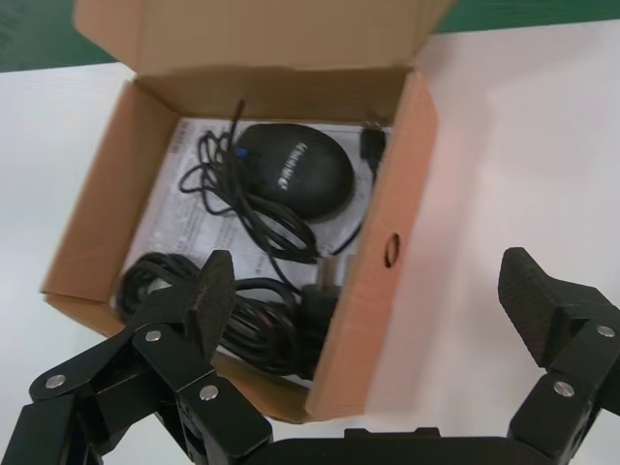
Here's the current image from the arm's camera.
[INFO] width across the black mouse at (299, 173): 4.7 centimetres
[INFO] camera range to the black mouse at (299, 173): 23.4 centimetres
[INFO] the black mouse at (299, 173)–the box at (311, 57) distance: 6.2 centimetres
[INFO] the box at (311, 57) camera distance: 22.6 centimetres
